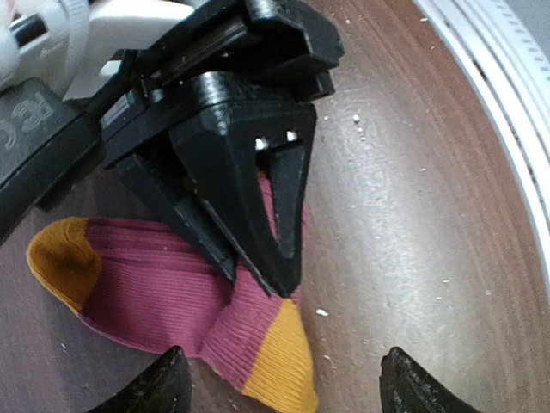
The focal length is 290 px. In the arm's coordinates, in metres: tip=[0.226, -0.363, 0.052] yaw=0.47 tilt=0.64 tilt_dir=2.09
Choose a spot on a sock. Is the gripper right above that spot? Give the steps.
Sock: at (132, 280)
Where the gripper would land: (285, 364)
Offset right in the picture ≈ -0.079 m
Offset up in the picture ≈ 0.028 m
Picture right, in the arm's axes = (cos(yaw), sin(yaw)) = (cos(0.47), sin(0.47)) = (0.892, 0.453)
Picture up, in the arm's axes = (-sin(yaw), cos(yaw)) = (-0.453, 0.892)
Move = offset right * picture right + offset up * picture up = -0.079 * (0.892, 0.453) + 0.028 * (-0.453, 0.892) = (-0.083, -0.011) m
New position = tip + move = (0.226, -0.363) + (-0.083, -0.011) = (0.143, -0.374) m
Distance to move = sqrt((-0.083)^2 + (-0.011)^2) = 0.084 m
Lined up (within 0.02 m)? 0.084 >= 0.02, so no
